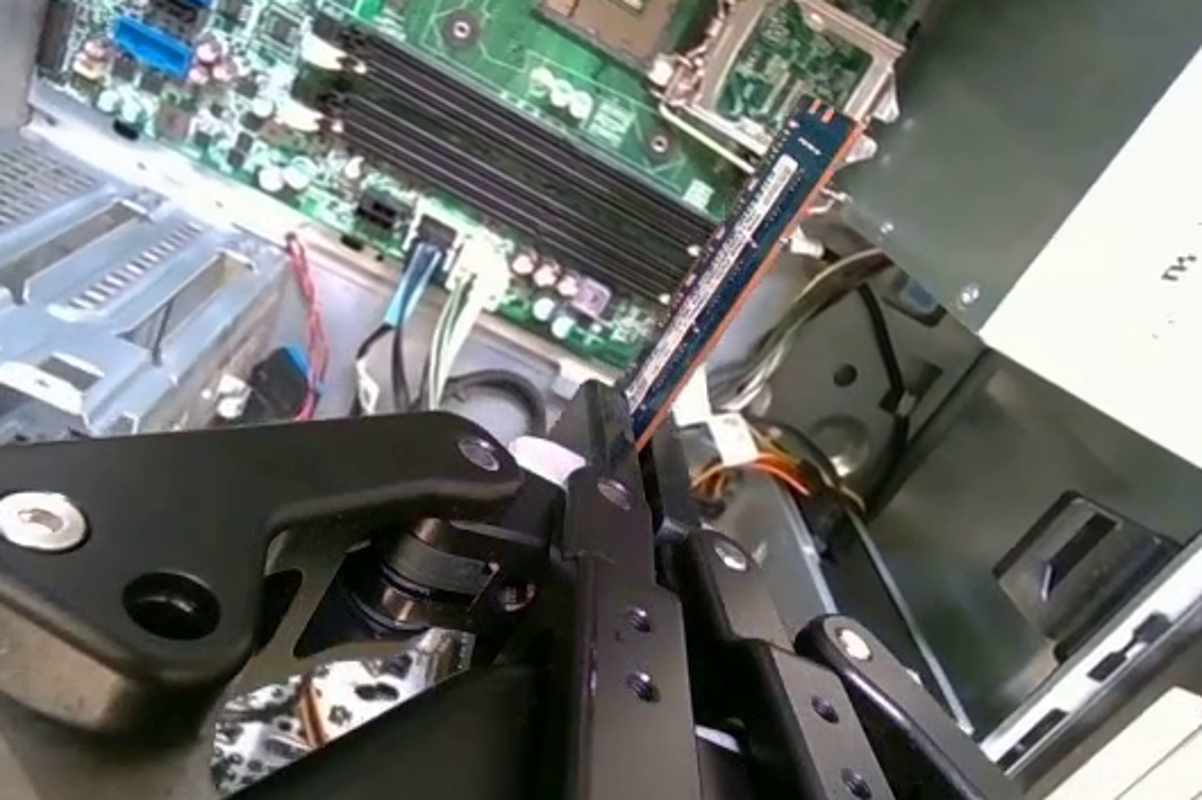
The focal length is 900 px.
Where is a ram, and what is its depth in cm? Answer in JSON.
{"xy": [762, 228], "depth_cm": 13.3}
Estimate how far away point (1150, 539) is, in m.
0.224
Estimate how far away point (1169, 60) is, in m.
0.176
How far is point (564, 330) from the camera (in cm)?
33.4
